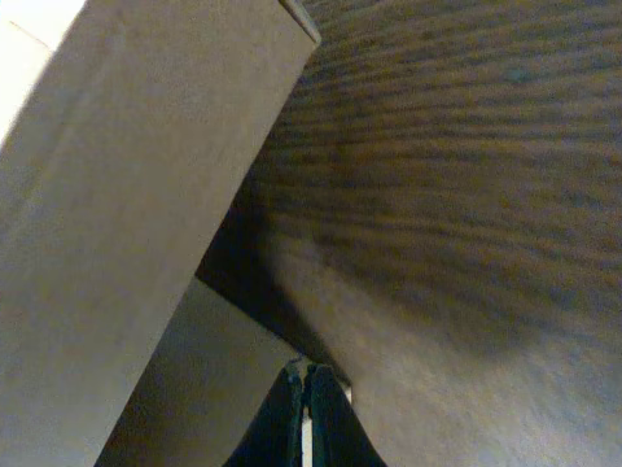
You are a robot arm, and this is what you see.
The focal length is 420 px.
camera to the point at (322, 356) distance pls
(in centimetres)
15.0
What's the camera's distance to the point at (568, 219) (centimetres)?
7.3
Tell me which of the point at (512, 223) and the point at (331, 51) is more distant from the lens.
point at (331, 51)
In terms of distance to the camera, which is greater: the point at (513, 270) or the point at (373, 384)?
point at (373, 384)
